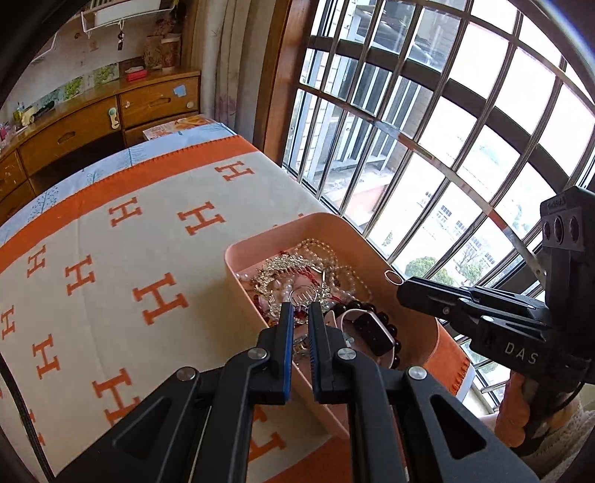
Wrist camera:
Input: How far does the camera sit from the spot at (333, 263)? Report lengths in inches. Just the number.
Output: 9.4
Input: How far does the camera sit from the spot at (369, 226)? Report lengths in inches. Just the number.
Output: 26.6
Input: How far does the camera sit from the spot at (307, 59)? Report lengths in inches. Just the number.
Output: 22.2
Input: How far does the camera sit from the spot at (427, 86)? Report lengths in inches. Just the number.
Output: 14.0
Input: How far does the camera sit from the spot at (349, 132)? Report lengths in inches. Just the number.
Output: 24.9
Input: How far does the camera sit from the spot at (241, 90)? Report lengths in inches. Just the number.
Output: 29.2
